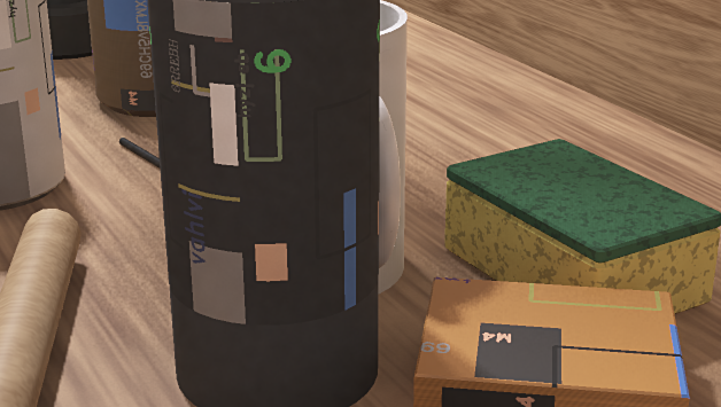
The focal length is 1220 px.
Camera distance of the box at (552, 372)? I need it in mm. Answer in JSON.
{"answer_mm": 404}
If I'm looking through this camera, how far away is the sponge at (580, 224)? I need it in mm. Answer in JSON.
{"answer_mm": 480}
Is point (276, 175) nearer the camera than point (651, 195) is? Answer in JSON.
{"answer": true}
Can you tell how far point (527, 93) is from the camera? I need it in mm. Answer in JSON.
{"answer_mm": 752}
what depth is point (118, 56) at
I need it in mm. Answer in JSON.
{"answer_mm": 699}
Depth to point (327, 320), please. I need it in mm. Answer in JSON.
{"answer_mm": 415}
